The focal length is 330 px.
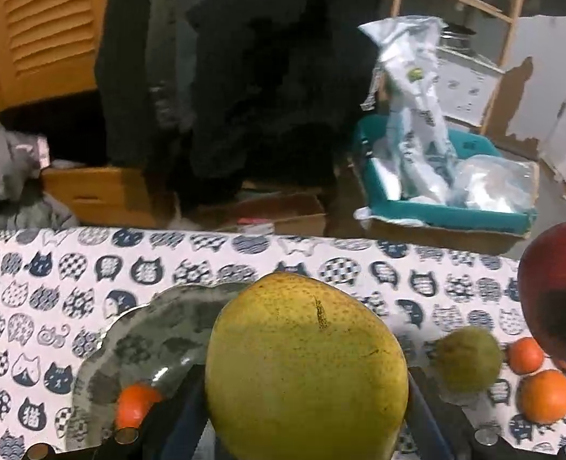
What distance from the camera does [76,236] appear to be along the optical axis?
35.2 cm

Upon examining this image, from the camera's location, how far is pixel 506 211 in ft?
1.727

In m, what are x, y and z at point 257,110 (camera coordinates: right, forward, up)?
(-0.044, 0.523, 0.198)

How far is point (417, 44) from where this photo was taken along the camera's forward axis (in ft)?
1.604

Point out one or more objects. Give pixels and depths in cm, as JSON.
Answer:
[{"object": "big yellow-green pear", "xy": [304, 386], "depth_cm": 7.8}, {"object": "grey-green plate", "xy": [156, 329], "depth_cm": 29.8}, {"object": "small green fruit", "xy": [467, 359], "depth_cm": 23.1}, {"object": "cat-print tablecloth", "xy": [37, 270], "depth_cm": 32.3}]

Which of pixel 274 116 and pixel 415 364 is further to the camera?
pixel 274 116

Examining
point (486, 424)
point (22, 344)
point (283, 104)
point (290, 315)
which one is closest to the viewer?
point (290, 315)

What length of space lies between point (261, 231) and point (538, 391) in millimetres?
577

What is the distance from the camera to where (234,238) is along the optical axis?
0.363m

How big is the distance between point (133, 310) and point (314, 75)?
46.4cm

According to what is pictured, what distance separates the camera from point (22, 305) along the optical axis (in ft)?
0.954

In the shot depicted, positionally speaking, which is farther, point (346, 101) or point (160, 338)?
point (346, 101)

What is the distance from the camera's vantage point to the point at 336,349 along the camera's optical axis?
0.083 m

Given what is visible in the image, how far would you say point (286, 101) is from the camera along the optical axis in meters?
0.574

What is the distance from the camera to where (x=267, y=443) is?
7.6cm

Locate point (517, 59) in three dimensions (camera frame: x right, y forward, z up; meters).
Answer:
(1.115, 1.176, 0.912)

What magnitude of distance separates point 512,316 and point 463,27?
2.585 ft

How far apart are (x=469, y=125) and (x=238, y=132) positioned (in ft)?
1.849
